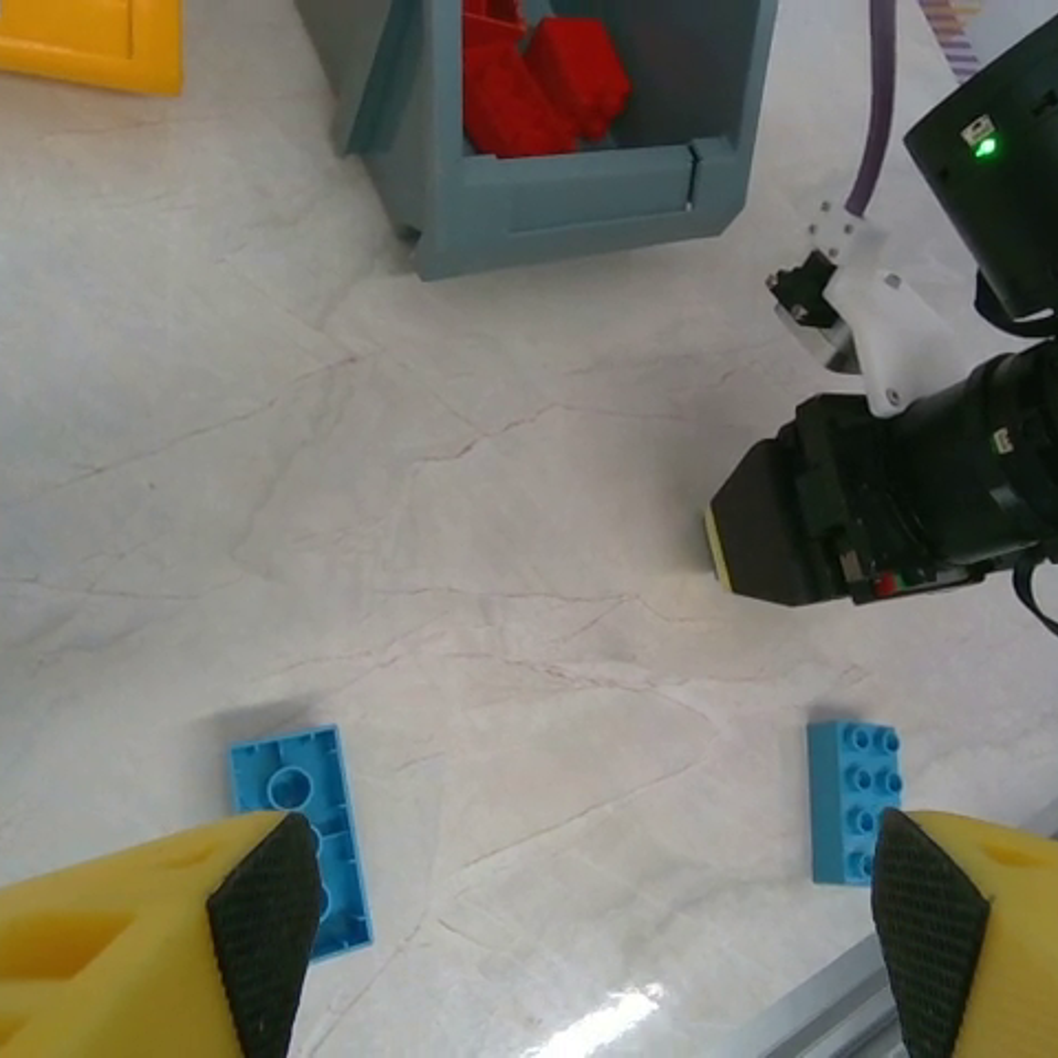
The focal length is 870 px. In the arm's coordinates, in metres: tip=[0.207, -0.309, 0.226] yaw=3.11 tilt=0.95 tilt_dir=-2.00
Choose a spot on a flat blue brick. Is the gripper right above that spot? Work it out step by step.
Flat blue brick: pixel (331, 799)
Spot straight below the gripper: (274, 882)
Error right in the image ≈ 0.010 m
Error up in the image ≈ 0.023 m
Image right, in the arm's axes = (cos(yaw), sin(yaw)) = (cos(3.11), sin(3.11)) = (-1.000, 0.032)
Image up, in the arm's axes = (-sin(yaw), cos(yaw)) = (-0.032, -1.000)
Move = error right · image right + error up · image up = 0.010 · (-1.000, 0.032) + 0.023 · (-0.032, -1.000) = (-0.011, -0.023) m
New position = tip + move = (0.207, -0.309) + (-0.011, -0.023) = (0.196, -0.332) m
Length of the move = √((-0.011)² + (-0.023)²) = 0.025 m
Lined up (within 0.02 m)? 0.025 ≥ 0.02, so no
